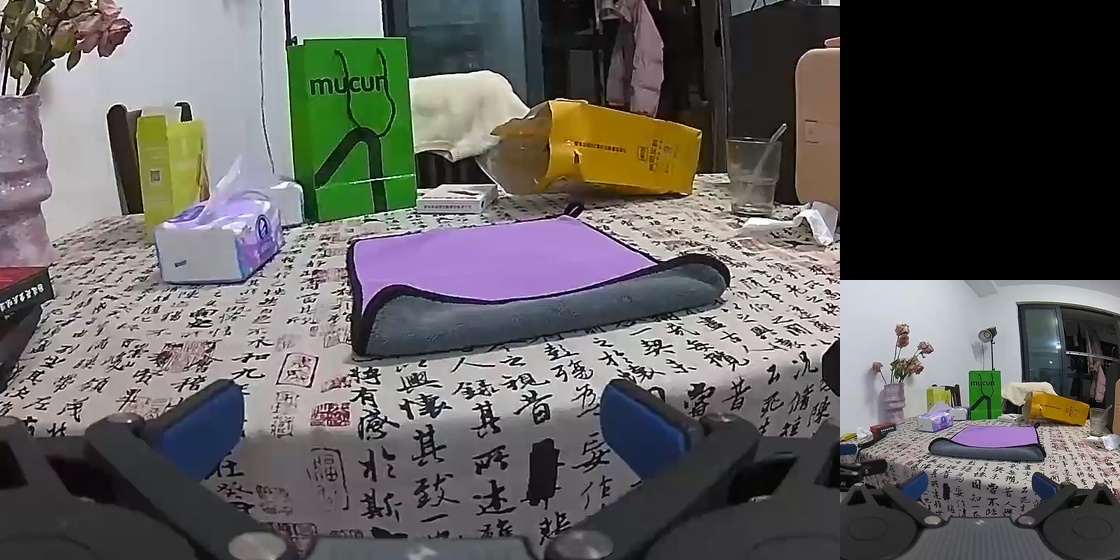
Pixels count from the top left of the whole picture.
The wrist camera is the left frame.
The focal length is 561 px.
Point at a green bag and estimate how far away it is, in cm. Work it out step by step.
Position in the image: (350, 129)
Opposite edges: (291, 129), (411, 121)
Size in the image = sqrt((411 - 291)^2 + (129 - 121)^2) = 120 px
Actual size: about 18.7 cm
Distance = focal length * actual size / size in the image = 561 * 18.7 / 120 = 87.4 cm
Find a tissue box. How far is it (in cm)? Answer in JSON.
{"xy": [221, 242], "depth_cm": 52.8}
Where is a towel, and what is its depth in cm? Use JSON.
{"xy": [501, 272], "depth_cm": 51.4}
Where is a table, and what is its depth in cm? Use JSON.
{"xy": [501, 421], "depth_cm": 28.9}
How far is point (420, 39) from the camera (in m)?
2.364
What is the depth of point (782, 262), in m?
0.492
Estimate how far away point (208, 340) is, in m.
0.399
